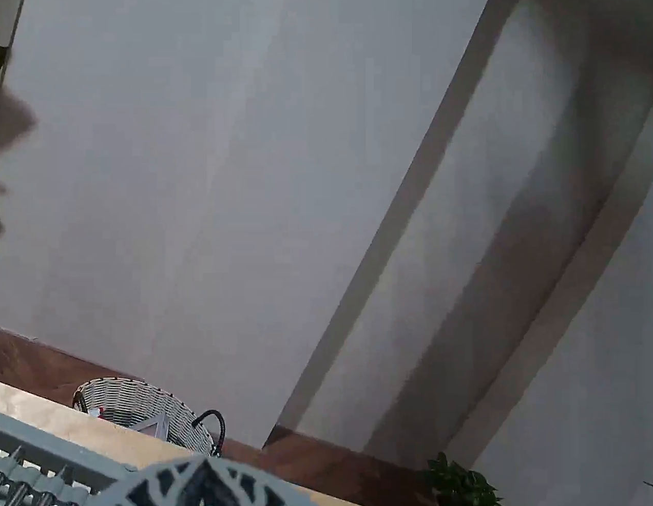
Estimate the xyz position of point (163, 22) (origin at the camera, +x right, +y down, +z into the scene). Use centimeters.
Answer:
(-47.8, -72.7, 151.7)

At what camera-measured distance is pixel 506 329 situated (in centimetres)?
202.1

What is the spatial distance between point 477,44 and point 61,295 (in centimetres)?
165.8

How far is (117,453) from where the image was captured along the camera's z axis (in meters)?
0.424

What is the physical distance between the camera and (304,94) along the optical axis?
146.0cm

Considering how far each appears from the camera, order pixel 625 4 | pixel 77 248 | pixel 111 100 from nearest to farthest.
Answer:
1. pixel 111 100
2. pixel 77 248
3. pixel 625 4

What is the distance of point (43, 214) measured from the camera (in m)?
1.599

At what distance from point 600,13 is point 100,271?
194.3cm

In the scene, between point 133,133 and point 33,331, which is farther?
point 33,331

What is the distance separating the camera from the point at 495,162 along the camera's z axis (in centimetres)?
183.3

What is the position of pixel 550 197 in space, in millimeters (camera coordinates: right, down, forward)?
(798, -201, 1902)

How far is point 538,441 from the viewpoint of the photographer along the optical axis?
1957 mm

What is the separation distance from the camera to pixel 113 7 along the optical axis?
4.844ft

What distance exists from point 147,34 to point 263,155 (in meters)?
0.543

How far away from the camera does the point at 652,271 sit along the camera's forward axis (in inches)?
71.87

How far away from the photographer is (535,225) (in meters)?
1.923

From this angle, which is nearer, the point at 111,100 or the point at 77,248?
the point at 111,100

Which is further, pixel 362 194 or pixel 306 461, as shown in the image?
pixel 306 461

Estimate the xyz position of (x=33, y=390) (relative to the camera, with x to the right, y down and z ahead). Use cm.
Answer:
(-95.8, 44.9, 146.7)

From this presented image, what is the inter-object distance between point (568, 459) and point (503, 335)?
1.891ft

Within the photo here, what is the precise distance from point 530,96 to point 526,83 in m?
0.045

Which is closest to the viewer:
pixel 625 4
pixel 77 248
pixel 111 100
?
pixel 111 100

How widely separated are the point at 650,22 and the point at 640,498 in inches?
86.33
